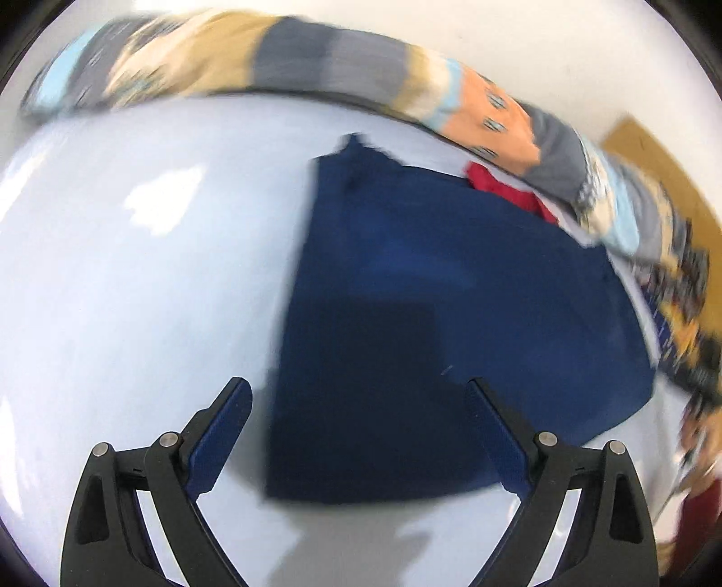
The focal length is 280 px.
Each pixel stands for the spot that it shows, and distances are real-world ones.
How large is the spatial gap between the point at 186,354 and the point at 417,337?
0.160 metres

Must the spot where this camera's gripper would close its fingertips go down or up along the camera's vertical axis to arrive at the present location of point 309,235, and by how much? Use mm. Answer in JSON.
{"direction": "up", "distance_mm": 88}

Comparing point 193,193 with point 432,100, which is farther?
point 432,100

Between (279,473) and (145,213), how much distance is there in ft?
0.820

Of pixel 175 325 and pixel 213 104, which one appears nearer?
pixel 175 325

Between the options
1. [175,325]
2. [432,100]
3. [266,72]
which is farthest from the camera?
[432,100]

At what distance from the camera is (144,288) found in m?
0.169

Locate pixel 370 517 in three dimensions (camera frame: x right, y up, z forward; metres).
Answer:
(0.007, -0.137, 0.142)

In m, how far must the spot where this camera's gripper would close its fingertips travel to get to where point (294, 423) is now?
0.056

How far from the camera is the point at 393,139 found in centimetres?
37.0

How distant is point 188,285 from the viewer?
7.17 inches

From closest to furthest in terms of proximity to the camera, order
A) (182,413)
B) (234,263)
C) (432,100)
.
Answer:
(182,413) < (234,263) < (432,100)

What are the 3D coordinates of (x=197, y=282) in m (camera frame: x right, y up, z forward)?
(-0.122, 0.016, 0.185)

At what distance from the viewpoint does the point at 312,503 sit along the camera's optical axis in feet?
0.450

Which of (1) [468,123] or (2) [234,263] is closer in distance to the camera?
(2) [234,263]

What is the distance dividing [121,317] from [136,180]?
0.171 m

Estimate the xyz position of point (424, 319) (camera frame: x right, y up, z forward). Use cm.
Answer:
(4.7, -1.1, 19.9)

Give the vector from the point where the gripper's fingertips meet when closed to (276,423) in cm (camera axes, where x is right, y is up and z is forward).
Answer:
(-4.9, -3.6, 2.1)

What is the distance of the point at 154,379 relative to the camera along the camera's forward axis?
144 mm

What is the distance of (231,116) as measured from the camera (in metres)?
0.304

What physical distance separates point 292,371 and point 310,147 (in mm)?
274

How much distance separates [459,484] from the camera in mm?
154

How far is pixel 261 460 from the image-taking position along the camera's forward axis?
0.143 metres

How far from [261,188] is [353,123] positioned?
218 millimetres

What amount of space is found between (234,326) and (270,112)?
13.35 inches

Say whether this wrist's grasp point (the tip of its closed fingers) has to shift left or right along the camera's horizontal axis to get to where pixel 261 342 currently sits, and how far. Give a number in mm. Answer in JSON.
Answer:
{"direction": "left", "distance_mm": 66}

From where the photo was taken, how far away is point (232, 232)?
216mm
